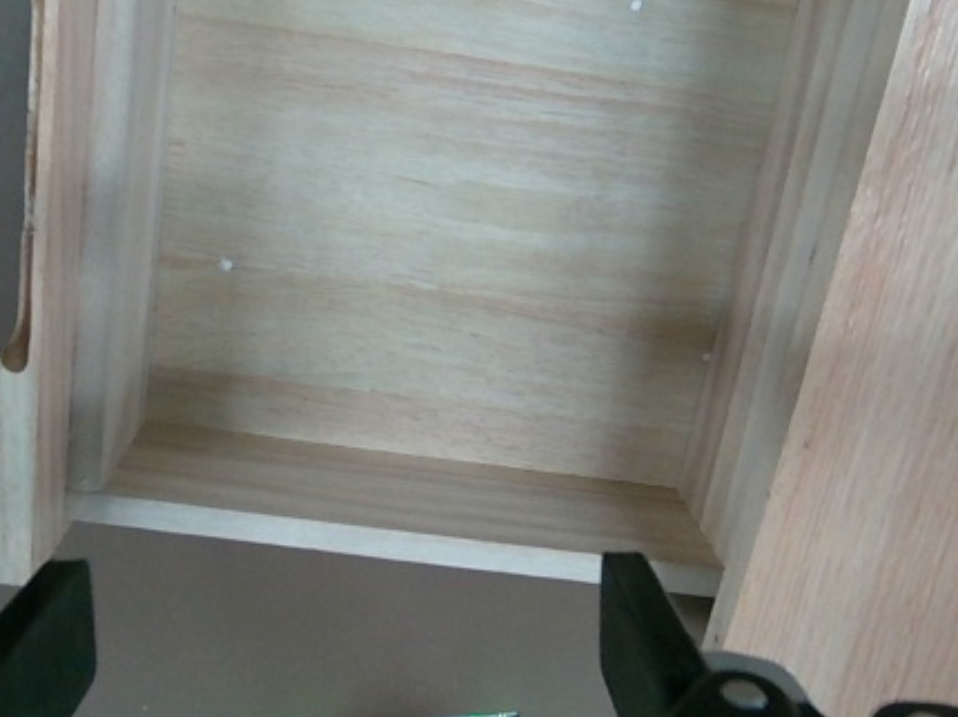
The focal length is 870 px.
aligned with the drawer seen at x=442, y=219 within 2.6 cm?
No.
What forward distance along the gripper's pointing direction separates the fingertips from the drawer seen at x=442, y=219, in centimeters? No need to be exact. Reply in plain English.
The drawer seen at x=442, y=219 lies ahead of the gripper tips, along the gripper axis, by 23 cm.
